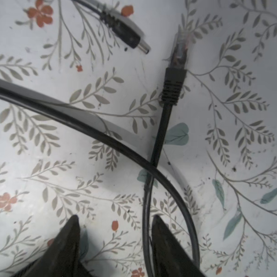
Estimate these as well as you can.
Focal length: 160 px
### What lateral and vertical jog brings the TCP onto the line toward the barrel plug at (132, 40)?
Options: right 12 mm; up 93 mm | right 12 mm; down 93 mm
right 12 mm; up 93 mm

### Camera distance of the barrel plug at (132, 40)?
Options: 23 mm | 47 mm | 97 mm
97 mm

